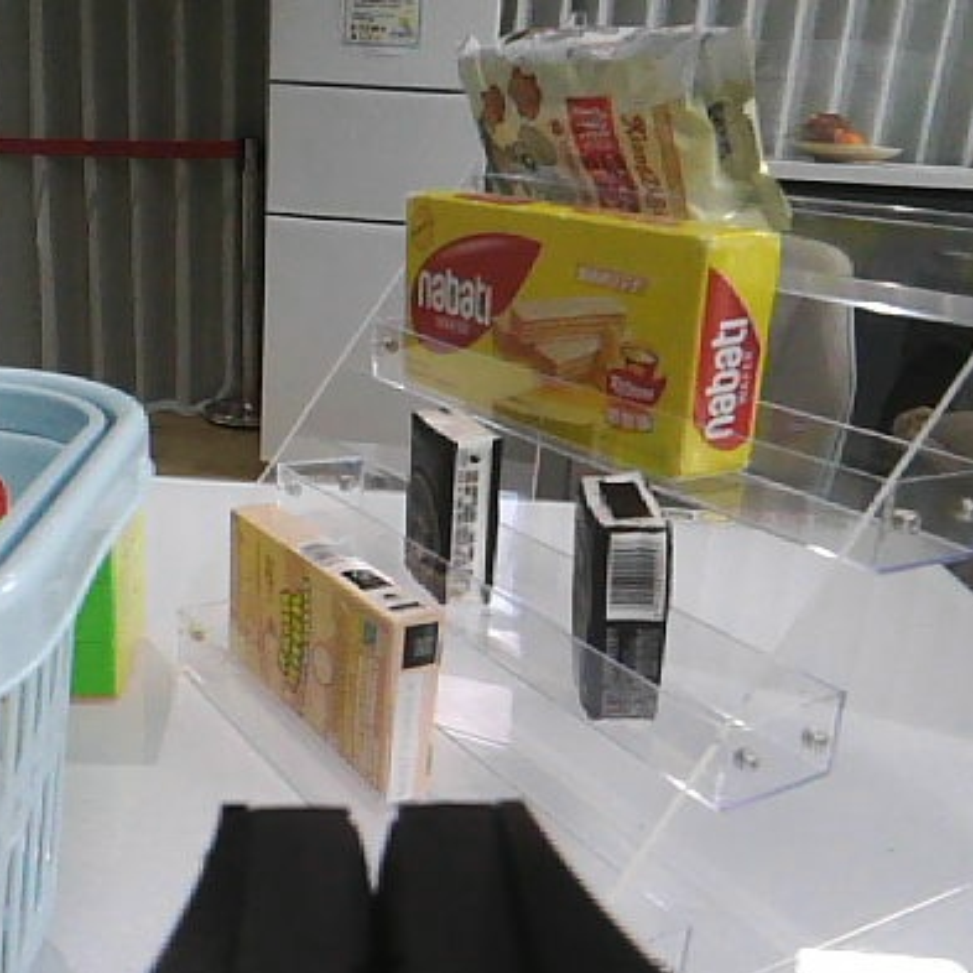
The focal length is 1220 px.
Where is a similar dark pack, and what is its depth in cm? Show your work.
Pixel: (451, 503)
Opposite edges: (446, 603), (455, 415)
Size in the image = √((455 - 446)² + (603 - 415)²) = 188 px
Actual size ≈ 7.9 cm
Depth = focal length × actual size / size in the image = 1220 × 7.9 / 188 = 51.3 cm
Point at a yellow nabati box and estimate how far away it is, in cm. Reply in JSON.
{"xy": [595, 308], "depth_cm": 48.2}
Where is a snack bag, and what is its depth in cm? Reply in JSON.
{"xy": [620, 112], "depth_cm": 49.7}
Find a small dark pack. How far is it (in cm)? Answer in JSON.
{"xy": [620, 597], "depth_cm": 42.3}
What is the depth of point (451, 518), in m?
0.50
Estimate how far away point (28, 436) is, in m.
0.39
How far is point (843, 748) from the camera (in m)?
0.57
